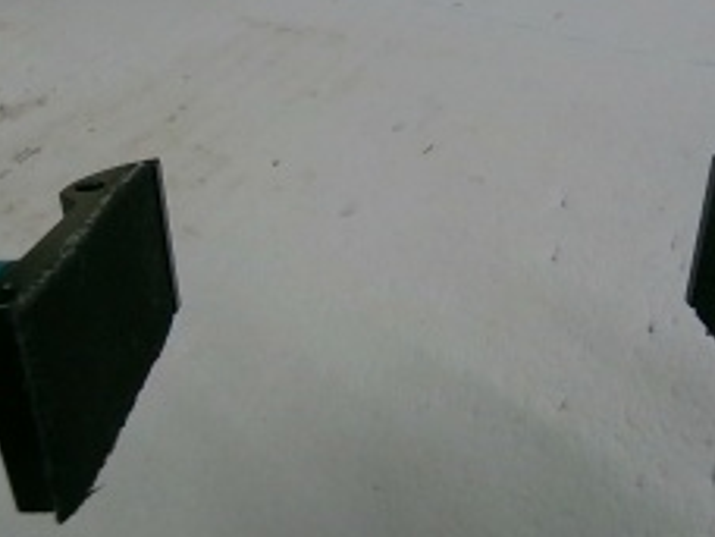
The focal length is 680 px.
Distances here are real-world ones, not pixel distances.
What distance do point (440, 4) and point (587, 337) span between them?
0.159 meters

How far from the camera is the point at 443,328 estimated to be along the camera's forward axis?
15.3 cm

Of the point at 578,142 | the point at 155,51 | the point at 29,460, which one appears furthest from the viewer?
the point at 155,51

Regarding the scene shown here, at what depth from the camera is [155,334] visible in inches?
4.00

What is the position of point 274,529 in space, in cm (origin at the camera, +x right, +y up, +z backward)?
(-1.5, -4.8, -12.8)

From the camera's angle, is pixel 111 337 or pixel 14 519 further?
pixel 14 519

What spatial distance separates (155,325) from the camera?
0.102m

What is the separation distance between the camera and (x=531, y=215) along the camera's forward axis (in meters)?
0.173

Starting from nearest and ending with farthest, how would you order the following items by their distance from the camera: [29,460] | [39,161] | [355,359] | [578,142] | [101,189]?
[29,460] → [101,189] → [355,359] → [578,142] → [39,161]

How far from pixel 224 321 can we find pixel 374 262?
0.127 ft

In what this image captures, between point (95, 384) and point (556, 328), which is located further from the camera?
point (556, 328)

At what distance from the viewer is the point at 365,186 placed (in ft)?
0.616

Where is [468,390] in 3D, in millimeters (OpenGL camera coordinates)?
(23, -25, -142)

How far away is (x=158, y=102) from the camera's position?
0.753ft

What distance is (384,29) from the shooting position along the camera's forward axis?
0.246m

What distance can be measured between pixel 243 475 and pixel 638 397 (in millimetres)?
80

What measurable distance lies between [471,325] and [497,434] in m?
0.027

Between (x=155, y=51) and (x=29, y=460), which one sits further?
(x=155, y=51)

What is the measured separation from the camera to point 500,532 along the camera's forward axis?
0.401 feet

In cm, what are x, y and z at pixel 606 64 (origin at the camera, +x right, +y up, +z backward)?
(8.1, 6.6, -21.5)

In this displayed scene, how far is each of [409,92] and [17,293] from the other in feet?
0.546

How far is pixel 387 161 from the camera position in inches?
7.65

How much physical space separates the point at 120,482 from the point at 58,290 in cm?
7.6
